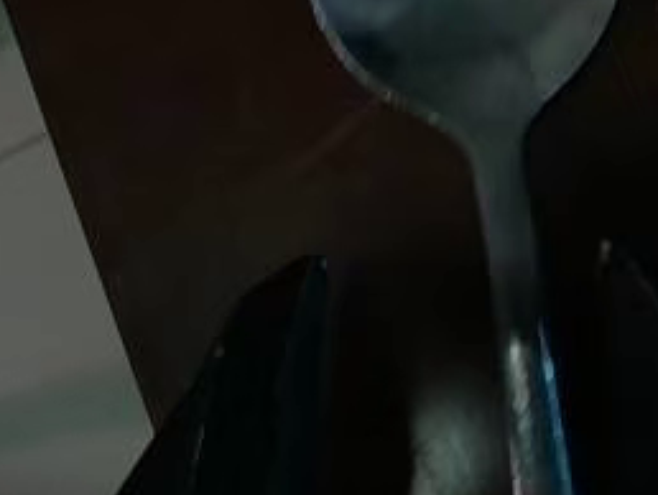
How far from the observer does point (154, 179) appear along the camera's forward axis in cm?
13.3

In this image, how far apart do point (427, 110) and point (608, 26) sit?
0.073ft

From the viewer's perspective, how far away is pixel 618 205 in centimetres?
11.1

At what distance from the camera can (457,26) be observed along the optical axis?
11.2cm

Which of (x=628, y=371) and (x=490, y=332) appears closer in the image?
(x=628, y=371)

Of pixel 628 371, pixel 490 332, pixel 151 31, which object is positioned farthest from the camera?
pixel 151 31

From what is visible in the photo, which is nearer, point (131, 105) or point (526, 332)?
point (526, 332)

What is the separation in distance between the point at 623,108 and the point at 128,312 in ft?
0.215

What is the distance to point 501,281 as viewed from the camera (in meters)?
0.108

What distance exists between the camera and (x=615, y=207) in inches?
4.35

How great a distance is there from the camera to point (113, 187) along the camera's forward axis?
134 millimetres

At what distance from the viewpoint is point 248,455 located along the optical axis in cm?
7.8

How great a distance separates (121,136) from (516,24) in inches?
2.10

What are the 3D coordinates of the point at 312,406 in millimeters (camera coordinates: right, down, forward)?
(-1, 13, 88)

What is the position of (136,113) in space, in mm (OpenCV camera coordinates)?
(-24, -17, 134)

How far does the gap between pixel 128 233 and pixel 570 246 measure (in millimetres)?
56

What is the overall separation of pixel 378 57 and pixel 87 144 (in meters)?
0.043

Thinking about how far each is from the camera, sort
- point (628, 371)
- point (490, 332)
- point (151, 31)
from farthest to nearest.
point (151, 31)
point (490, 332)
point (628, 371)

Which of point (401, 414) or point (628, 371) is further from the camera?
point (401, 414)

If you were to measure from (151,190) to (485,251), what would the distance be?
0.045 m

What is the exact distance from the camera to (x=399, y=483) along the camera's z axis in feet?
0.377

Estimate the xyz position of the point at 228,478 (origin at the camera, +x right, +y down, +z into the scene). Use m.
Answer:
(-0.007, 0.016, 0.076)

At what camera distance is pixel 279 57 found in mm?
130
